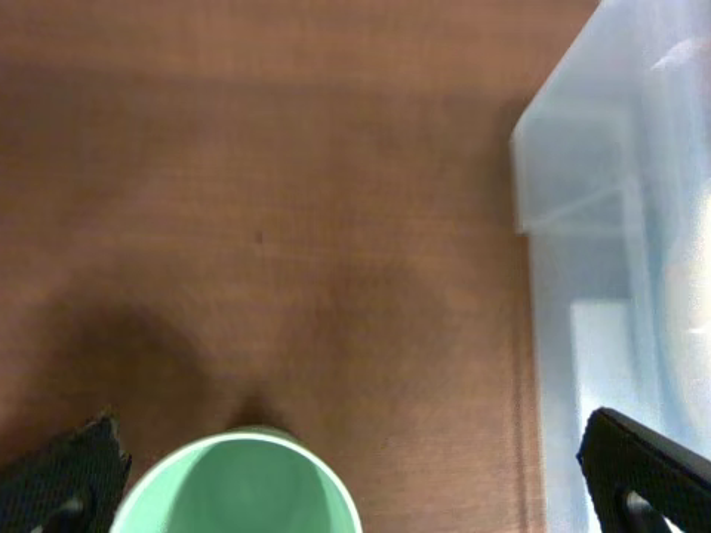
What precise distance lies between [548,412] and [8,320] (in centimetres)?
27.7

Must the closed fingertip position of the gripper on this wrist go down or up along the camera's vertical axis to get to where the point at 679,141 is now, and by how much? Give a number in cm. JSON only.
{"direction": "up", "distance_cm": 7.2}

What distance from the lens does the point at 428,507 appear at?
0.779 feet

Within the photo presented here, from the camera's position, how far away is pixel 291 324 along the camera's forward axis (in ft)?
0.810

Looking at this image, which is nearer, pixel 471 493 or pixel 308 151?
pixel 471 493

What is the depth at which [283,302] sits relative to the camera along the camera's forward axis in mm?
249

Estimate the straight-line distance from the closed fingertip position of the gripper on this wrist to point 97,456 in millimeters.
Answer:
47

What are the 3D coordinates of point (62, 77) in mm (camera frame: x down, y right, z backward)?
(-102, -158, -258)

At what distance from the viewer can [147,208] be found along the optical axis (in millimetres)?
250

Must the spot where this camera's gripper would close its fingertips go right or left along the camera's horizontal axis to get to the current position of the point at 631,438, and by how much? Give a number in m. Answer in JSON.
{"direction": "right", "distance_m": 0.047}

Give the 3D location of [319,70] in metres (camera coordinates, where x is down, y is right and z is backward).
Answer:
(-0.113, -0.021, -0.276)

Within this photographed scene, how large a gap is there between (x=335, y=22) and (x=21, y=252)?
0.693 ft

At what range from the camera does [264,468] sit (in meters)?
0.232

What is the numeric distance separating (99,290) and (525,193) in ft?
0.766

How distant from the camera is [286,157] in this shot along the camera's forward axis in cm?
26.4

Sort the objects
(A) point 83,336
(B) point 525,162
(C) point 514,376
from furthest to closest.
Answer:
1. (B) point 525,162
2. (C) point 514,376
3. (A) point 83,336

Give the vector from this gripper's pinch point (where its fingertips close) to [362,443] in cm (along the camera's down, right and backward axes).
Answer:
(5.4, 0.4, -14.4)

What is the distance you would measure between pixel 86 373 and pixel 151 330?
36 mm

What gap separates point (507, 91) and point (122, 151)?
0.727ft

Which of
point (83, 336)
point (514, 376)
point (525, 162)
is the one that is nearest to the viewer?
point (83, 336)

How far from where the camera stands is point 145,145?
0.840 ft

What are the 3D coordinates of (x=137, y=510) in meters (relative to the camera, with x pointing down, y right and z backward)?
(0.080, -0.071, -0.156)

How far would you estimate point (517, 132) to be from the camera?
0.280 metres

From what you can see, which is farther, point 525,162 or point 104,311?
point 525,162

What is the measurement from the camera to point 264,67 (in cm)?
27.2

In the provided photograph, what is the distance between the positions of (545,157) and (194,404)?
0.235m

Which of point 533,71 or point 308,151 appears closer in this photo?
point 308,151
